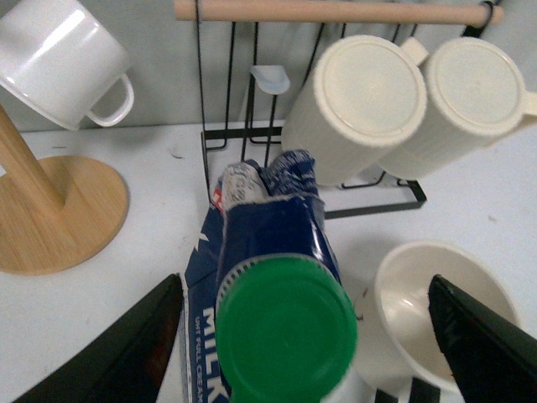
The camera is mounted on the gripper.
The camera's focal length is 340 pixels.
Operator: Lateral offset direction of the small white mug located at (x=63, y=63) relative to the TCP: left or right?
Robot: left
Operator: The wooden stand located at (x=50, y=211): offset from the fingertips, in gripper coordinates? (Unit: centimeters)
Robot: left: 19.0 cm, then down: 7.3 cm, then forward: 16.1 cm
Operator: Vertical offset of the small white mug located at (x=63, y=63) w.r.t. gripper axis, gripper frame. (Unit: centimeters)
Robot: up: 4.5 cm
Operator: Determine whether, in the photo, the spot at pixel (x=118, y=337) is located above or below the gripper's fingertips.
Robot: below
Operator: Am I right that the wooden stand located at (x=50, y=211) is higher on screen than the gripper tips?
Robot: yes
